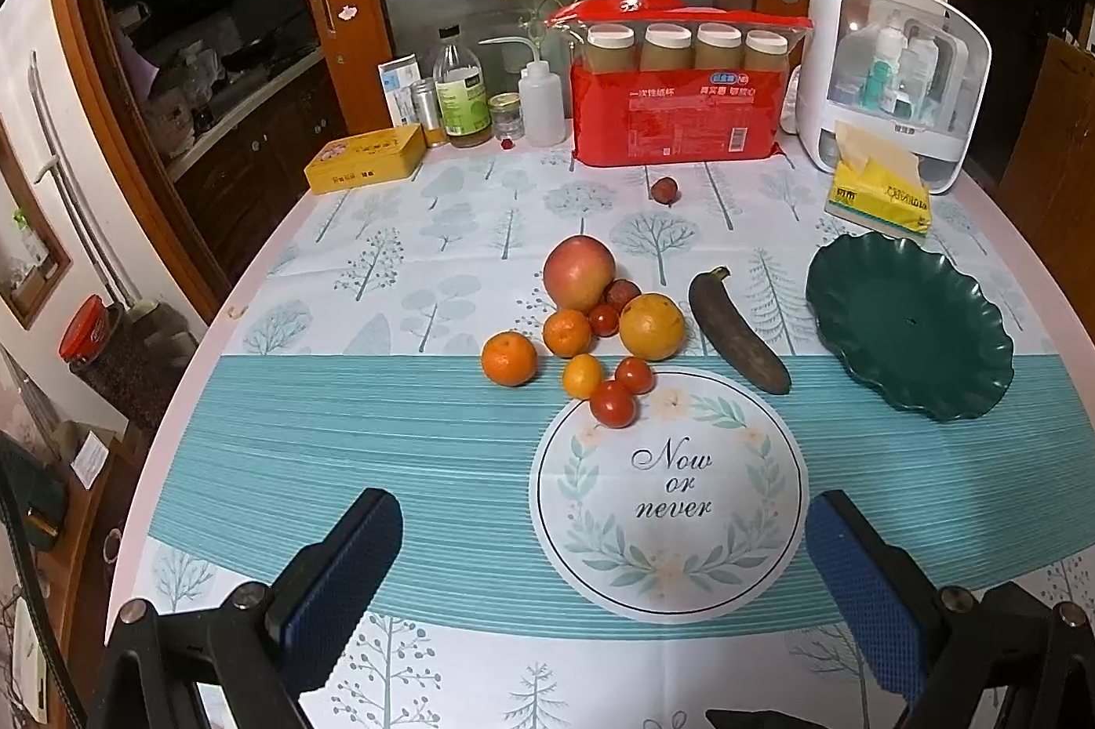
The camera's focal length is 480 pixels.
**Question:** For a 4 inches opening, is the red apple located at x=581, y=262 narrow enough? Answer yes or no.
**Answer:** yes

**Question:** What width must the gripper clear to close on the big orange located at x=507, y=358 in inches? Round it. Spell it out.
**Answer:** two inches

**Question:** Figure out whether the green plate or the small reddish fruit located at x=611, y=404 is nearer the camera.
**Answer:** the small reddish fruit

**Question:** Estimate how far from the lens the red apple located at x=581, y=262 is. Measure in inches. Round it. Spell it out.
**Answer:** sixteen inches

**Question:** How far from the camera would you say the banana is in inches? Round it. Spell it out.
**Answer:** sixteen inches

